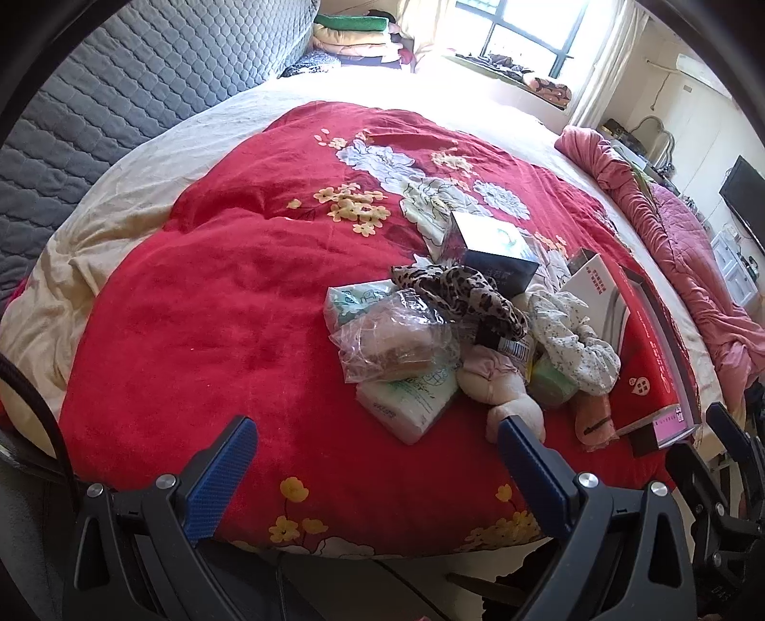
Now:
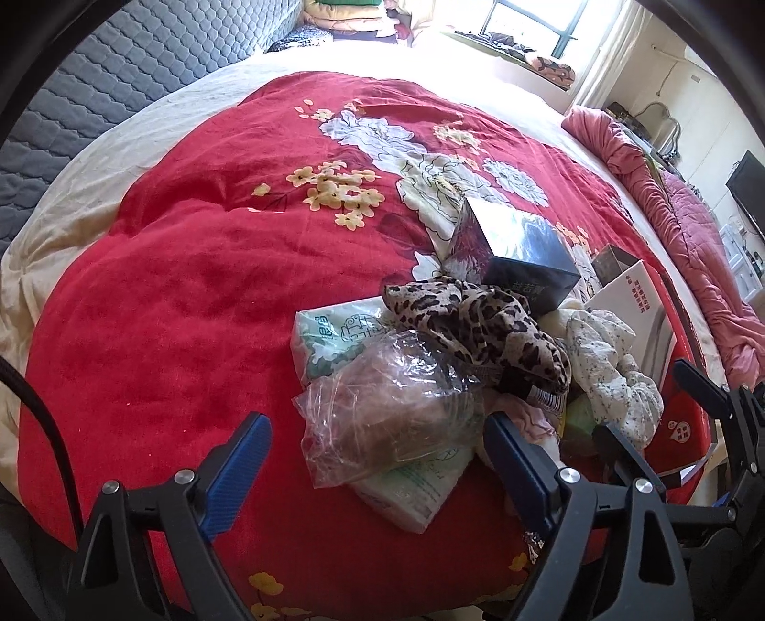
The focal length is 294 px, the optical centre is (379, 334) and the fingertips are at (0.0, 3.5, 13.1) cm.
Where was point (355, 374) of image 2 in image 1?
[374, 312]
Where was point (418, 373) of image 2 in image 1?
[415, 310]
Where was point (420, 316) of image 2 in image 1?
[414, 281]
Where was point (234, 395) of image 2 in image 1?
[281, 345]
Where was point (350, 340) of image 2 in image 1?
[367, 304]
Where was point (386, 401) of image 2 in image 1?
[395, 324]
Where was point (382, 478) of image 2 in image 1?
[390, 390]
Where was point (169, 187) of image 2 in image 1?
[217, 196]
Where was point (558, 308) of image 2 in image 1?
[525, 291]
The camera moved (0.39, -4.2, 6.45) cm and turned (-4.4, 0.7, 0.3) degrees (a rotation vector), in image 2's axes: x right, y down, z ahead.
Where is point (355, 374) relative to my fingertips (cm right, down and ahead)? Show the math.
Same point in image 1: (374, 312)
Lens distortion: small
Without the rotation = (374, 312) rotated by (4.4, -0.7, -0.3) degrees = (370, 289)
Disparity in y = 289 - 374 = -85 px
Pixels from centre = 289 - 334 = -45 px
Depth = (focal length * move down - pixels from centre * move ahead) / disparity = (294 * (-4.2) - (-45) * 6.45) / (-85) = (-1234.8 - (-290.25)) / (-85) = -944.55 / (-85) = 11.1 cm
Right of the camera = (x - centre x) * depth / focal length = (355 - 379) * 11.1 / 294 = -0.9 cm
Down from the camera = (y - centre y) * depth / focal length = (374 - 334) * 11.1 / 294 = 1.5 cm
From the fingertips = (right, down, depth) - fingertips = (-0.9, 1.5, 11.1) - (0.0, 3.5, 13.1) = (-0.9, -2.0, -2.0) cm
Between the fingers? no
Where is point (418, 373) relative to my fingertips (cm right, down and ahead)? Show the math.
Same point in image 1: (415, 310)
Lens distortion: small
Without the rotation = (415, 310) rotated by (4.4, -0.7, -0.3) degrees = (411, 287)
Disparity in y = 287 - 373 = -86 px
Pixels from centre = 287 - 334 = -47 px
Depth = (focal length * move down - pixels from centre * move ahead) / disparity = (294 * (-4.2) - (-47) * 6.45) / (-86) = (-1234.8 - (-303.15)) / (-86) = -931.65 / (-86) = 10.8 cm
Right of the camera = (x - centre x) * depth / focal length = (418 - 379) * 10.8 / 294 = 1.4 cm
Down from the camera = (y - centre y) * depth / focal length = (373 - 334) * 10.8 / 294 = 1.4 cm
From the fingertips = (right, down, depth) - fingertips = (1.4, 1.4, 10.8) - (0.0, 3.5, 13.1) = (1.4, -2.1, -2.3) cm
Between the fingers? no
